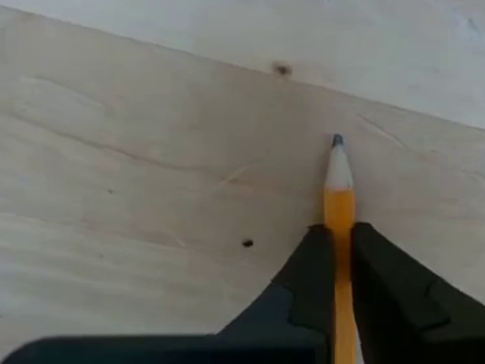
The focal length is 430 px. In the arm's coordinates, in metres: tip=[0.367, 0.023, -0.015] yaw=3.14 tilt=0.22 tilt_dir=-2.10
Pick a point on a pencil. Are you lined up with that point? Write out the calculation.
Pencil: pixel (338, 180)
Where the gripper would land: (335, 238)
Gap right in the picture ≈ -0.001 m
Gap up in the picture ≈ 0.017 m
Picture right, in the arm's axes = (cos(yaw), sin(yaw)) = (cos(3.14), sin(3.14)) = (-1.000, 0.002)
Picture up, in the arm's axes = (-sin(yaw), cos(yaw)) = (-0.002, -1.000)
Move = gap right · picture right + gap up · picture up = -0.001 · (-1.000, 0.002) + 0.017 · (-0.002, -1.000) = (0.001, -0.017) m
New position = tip + move = (0.367, 0.023) + (0.001, -0.017) = (0.368, 0.006) m
Length of the move = √(0.001² + (-0.017)²) = 0.017 m
Lined up (within 0.02 m)? 0.017 < 0.02, so yes
